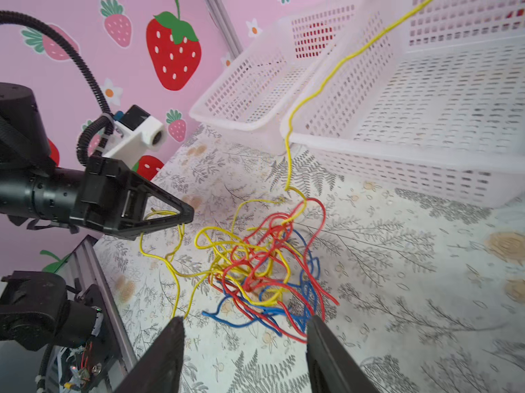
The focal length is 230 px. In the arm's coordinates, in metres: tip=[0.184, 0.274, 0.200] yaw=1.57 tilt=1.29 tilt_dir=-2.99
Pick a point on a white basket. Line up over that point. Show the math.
White basket: pixel (446, 115)
Going straight down, the gripper lands at: (338, 392)
Gap right in the image ≈ 0.224 m
Gap up in the image ≈ 0.261 m
Image right, in the arm's axes = (cos(yaw), sin(yaw)) = (cos(1.57), sin(1.57)) = (0.001, 1.000)
Image up, in the arm's axes = (-sin(yaw), cos(yaw)) = (-1.000, 0.001)
Move = gap right × image right + gap up × image up = 0.224 × (0.001, 1.000) + 0.261 × (-1.000, 0.001) = (-0.261, 0.224) m
Target = tip + move = (0.184, 0.274) + (-0.261, 0.224) = (-0.077, 0.498) m
Length of the move = √((-0.261)² + 0.224²) = 0.344 m
Lined up before moving (within 0.02 m)? 0.344 ≥ 0.02, so no
